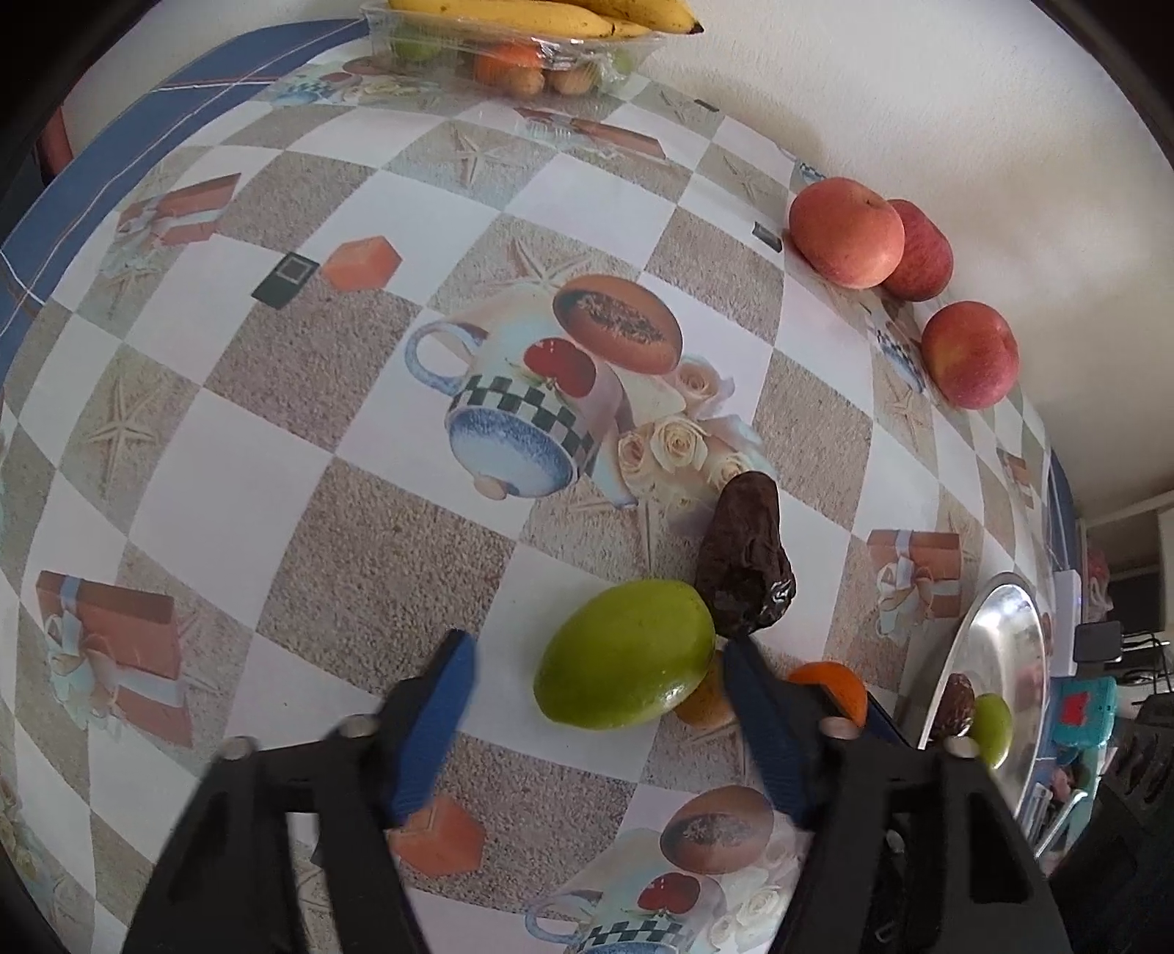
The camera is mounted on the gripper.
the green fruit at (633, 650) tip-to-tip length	5.4 centimetres
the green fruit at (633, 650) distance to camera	11.2 centimetres
